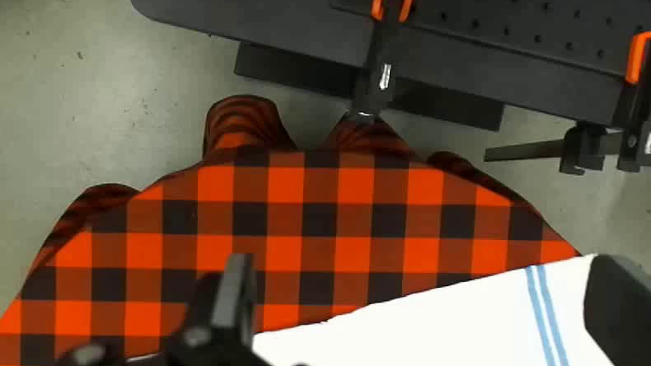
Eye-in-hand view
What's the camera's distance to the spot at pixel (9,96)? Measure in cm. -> Approximately 146.4 centimeters
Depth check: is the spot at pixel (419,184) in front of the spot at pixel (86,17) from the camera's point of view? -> Yes
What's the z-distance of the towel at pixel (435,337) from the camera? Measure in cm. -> Approximately 72.2 centimeters
